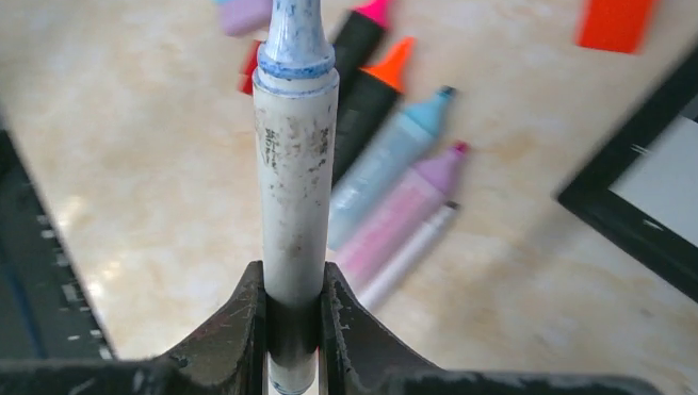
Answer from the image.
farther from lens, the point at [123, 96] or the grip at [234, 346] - the point at [123, 96]
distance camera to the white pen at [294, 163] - 8.3 centimeters
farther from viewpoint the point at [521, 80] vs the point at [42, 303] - the point at [42, 303]
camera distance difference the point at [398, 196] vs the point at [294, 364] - 11.1 centimeters
